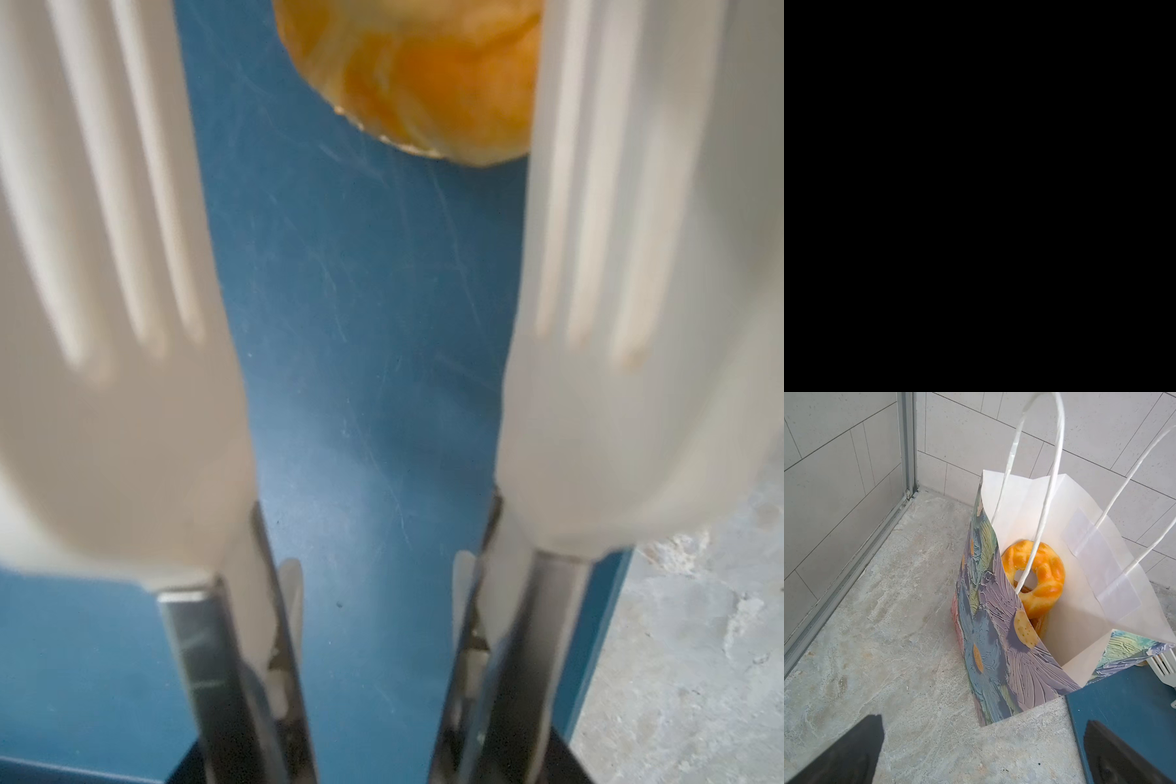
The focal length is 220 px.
Q: What is the forward (approach-axis) distance from the jaw tips to the paper bag @ (x=1003, y=650), in inches? Roughly is fine.
A: 3 inches
Q: I'm aiming for the paper bag @ (x=1003, y=650): left or right from here?
A: Right
